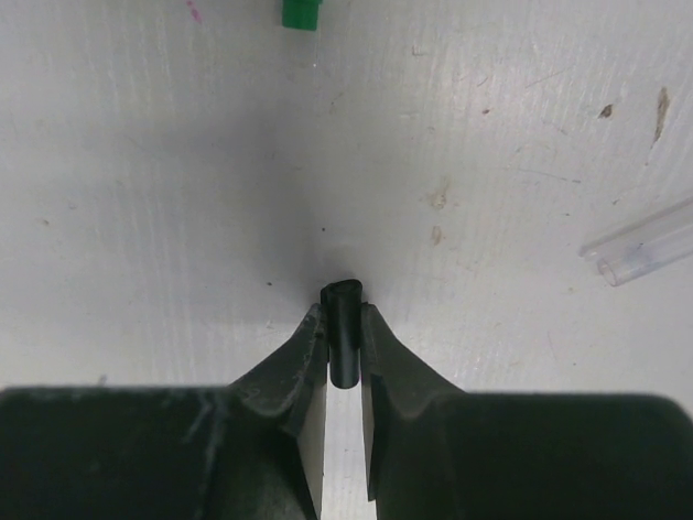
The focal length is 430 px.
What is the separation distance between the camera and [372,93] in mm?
118

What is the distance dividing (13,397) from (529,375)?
0.557 ft

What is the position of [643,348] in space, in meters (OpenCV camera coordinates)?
(0.116, 0.034, 0.164)

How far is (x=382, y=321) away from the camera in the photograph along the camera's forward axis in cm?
12.4

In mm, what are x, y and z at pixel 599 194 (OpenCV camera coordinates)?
(80, -21, 134)

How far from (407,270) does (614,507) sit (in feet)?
0.380

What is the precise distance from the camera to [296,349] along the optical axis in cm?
10.1

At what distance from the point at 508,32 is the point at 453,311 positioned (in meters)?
0.088

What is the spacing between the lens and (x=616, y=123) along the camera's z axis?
0.124m

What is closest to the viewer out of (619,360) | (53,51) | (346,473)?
(53,51)

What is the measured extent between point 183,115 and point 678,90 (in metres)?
0.139

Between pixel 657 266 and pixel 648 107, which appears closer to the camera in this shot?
pixel 648 107

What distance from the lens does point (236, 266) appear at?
0.463 feet

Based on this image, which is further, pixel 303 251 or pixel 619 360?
pixel 619 360

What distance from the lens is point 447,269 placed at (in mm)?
144

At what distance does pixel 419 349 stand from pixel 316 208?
6.7 cm

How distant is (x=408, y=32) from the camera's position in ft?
0.365

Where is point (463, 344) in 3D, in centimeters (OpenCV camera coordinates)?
(4.4, 3.2, 16.0)

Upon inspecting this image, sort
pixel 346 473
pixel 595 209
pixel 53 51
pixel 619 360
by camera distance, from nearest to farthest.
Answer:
pixel 53 51 → pixel 595 209 → pixel 619 360 → pixel 346 473

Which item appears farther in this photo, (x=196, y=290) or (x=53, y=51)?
(x=196, y=290)

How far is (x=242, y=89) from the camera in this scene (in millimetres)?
116

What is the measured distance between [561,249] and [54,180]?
160mm

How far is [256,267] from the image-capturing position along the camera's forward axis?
0.142 metres
